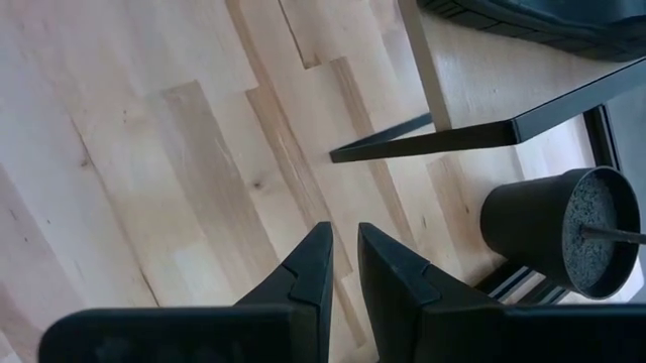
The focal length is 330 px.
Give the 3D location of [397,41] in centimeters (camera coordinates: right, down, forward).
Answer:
(7.4, -13.4, 32.0)

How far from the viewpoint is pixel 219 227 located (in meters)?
0.258

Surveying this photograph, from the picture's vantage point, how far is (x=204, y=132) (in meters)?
0.253

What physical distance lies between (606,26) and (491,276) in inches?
11.23

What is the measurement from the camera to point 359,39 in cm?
30.3

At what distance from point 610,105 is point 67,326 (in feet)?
1.885

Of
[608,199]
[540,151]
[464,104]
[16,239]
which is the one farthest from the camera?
[540,151]

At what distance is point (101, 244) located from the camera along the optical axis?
227 mm

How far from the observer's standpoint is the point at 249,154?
0.267 metres

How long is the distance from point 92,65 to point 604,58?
0.319 meters

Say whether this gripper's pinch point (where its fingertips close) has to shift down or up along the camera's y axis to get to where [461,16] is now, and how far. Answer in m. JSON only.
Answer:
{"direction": "up", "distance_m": 0.093}

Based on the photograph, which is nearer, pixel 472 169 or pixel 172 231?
pixel 172 231

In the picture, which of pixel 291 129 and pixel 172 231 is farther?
pixel 291 129

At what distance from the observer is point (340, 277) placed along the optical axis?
0.984ft

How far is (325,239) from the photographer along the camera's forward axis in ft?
0.297

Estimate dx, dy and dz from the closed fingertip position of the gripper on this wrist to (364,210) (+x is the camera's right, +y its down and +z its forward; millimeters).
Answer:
(30, 11, 200)

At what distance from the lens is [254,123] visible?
0.879 feet

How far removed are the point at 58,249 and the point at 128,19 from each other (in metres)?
0.166

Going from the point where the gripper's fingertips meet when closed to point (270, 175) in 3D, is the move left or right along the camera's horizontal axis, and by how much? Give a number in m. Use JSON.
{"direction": "left", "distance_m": 0.053}

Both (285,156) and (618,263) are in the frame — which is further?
(618,263)

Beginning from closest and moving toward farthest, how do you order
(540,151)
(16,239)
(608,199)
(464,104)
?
(464,104) → (16,239) → (608,199) → (540,151)

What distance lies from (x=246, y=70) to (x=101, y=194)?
0.141 meters

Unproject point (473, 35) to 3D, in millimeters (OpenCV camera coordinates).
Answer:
(75, -70, 159)

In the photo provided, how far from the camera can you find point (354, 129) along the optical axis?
30.3cm

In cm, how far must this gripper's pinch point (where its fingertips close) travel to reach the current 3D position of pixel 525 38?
14.2

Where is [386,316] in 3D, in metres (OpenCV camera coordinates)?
(0.015, 0.032, 0.076)

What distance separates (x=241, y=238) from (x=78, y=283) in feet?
0.371
